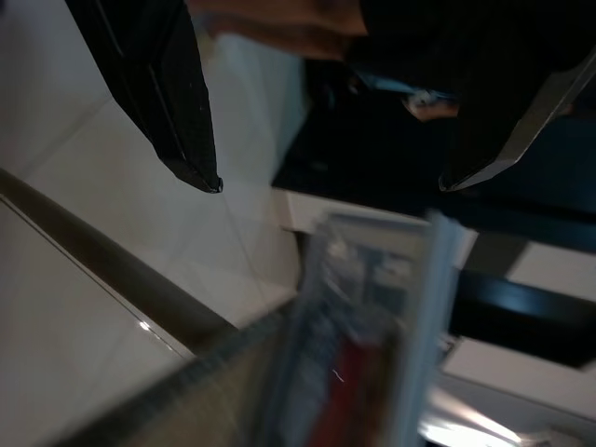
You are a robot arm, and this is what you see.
The point at 561,104 sits 0.071 m from the camera.
Looking through the camera, the point at 295,32 is about 1.046 m away.
The depth of the point at 187,93 is 0.081 m.
The point at 346,60 is farther from the camera than the point at 131,93 by 0.956 m.
In the real scene, the point at 545,113 and the point at 131,93 are separated by 0.081 m, point to point.
